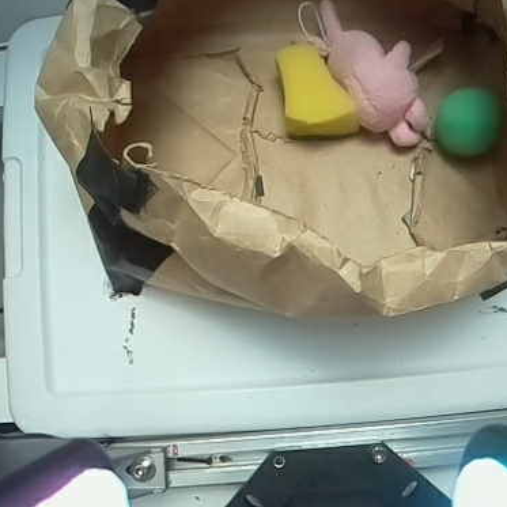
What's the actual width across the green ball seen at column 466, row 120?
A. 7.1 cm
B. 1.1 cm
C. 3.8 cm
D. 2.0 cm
C
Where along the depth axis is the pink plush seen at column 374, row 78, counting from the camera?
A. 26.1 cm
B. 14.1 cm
A
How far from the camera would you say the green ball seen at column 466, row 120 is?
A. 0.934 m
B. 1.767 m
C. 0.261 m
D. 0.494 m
C
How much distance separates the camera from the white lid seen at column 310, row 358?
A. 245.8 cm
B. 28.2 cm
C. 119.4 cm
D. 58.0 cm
B
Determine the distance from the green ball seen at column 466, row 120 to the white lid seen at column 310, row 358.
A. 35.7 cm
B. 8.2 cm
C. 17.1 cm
C
